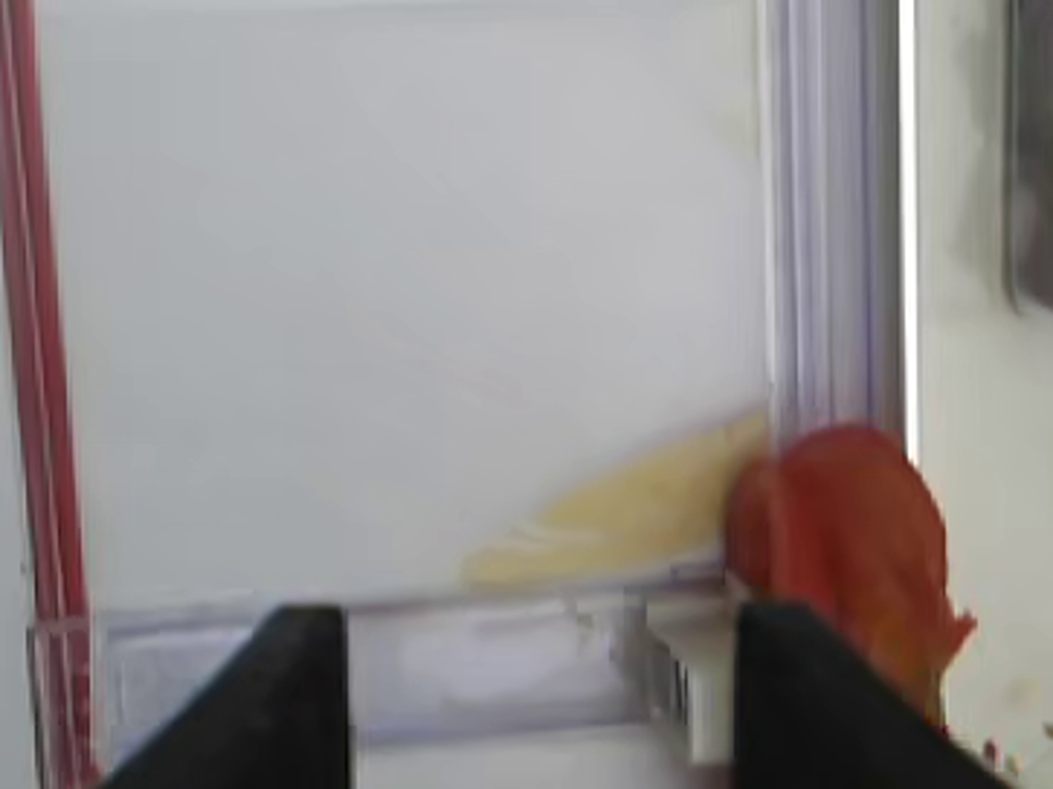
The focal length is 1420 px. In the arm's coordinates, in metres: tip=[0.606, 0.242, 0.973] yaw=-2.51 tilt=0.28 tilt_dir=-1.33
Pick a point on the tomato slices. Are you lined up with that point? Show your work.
Tomato slices: at (842, 564)
Spot straight below the gripper: (434, 405)
Offset right in the image ≈ 0.080 m
Offset up in the image ≈ -0.028 m
Image right, in the arm's axes = (cos(yaw), sin(yaw)) = (cos(-2.51), sin(-2.51)) = (-0.807, -0.590)
Image up, in the arm's axes = (-sin(yaw), cos(yaw)) = (0.590, -0.807)
Move = offset right · image right + offset up · image up = 0.080 · (-0.807, -0.590) + (-0.028) · (0.590, -0.807) = (-0.081, -0.025) m
Target = tip + move = (0.606, 0.242) + (-0.081, -0.025) = (0.525, 0.217) m
Length of the move = √((-0.081)² + (-0.025)²) = 0.085 m
Lined up (within 0.02 m)? 0.085 ≥ 0.02, so no
